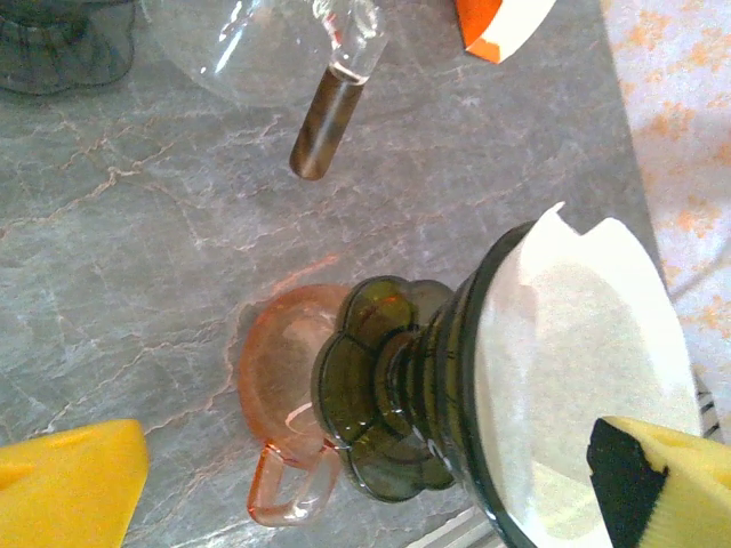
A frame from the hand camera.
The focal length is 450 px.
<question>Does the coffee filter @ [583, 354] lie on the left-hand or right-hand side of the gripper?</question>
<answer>Right.</answer>
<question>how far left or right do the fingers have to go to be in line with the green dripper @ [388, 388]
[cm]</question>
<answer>Right: 0.9 centimetres.</answer>
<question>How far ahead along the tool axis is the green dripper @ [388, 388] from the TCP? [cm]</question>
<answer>7.5 centimetres.</answer>
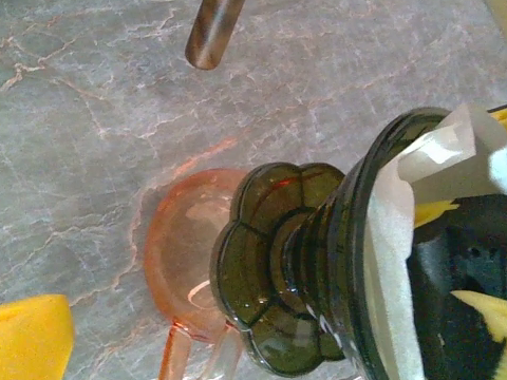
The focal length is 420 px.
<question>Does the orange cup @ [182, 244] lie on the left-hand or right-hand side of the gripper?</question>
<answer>Left.</answer>
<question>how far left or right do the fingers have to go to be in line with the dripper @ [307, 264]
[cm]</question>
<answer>Right: 1.9 centimetres.</answer>
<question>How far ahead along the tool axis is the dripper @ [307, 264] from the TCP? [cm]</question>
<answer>4.9 centimetres.</answer>
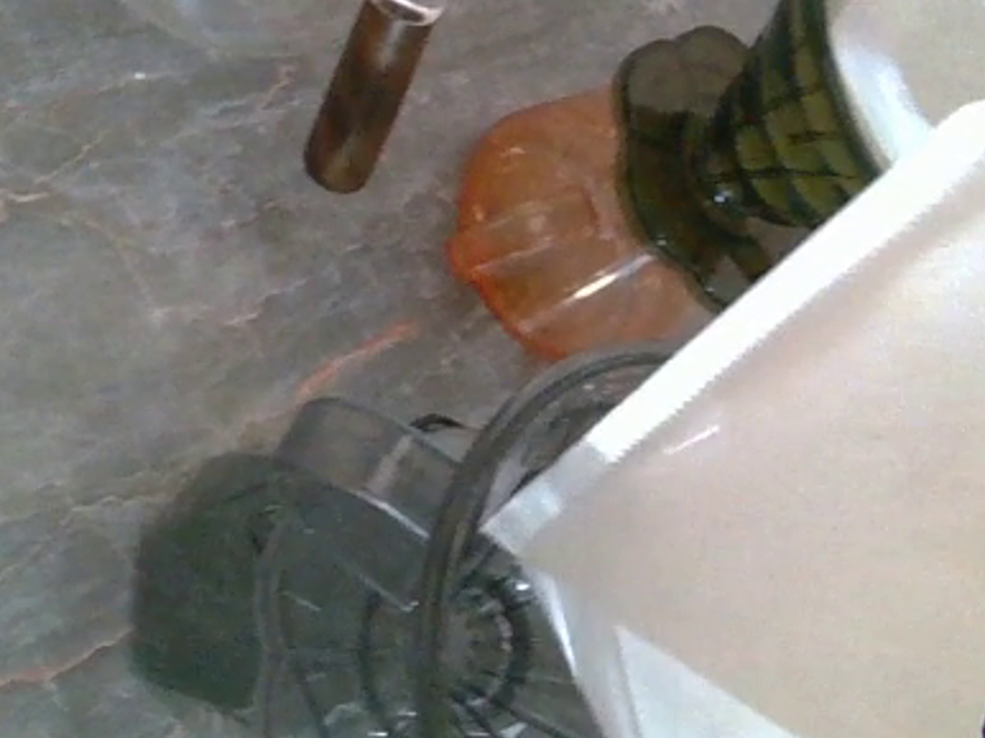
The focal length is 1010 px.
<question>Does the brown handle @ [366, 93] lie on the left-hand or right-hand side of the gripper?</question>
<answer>Left.</answer>
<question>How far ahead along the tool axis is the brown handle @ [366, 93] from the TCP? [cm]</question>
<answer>21.7 centimetres.</answer>
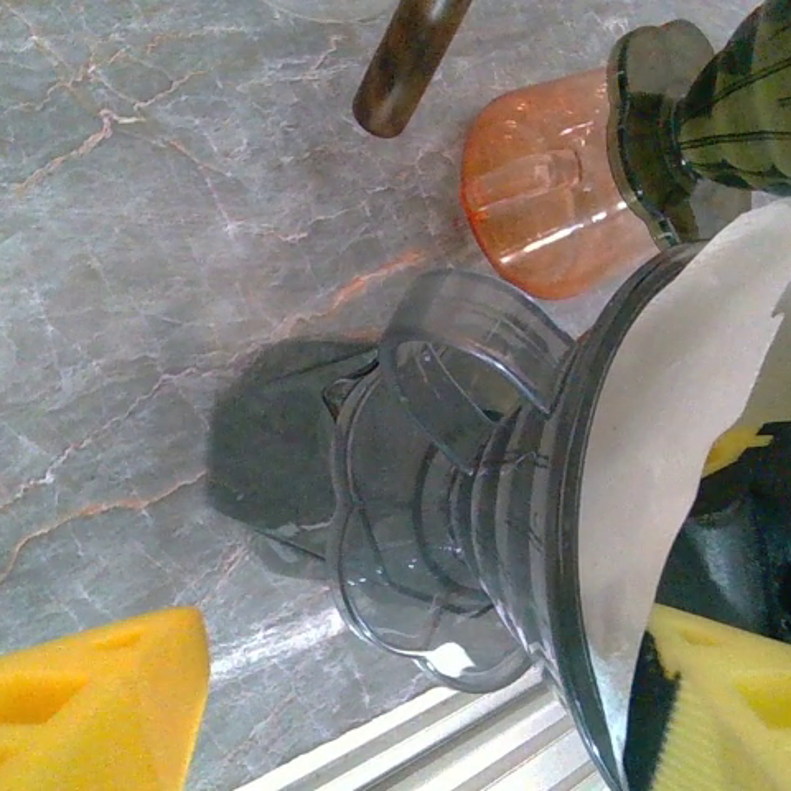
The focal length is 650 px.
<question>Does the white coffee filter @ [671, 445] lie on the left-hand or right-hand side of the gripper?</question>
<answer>Right.</answer>
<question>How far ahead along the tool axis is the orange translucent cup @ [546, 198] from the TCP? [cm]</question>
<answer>19.3 centimetres.</answer>
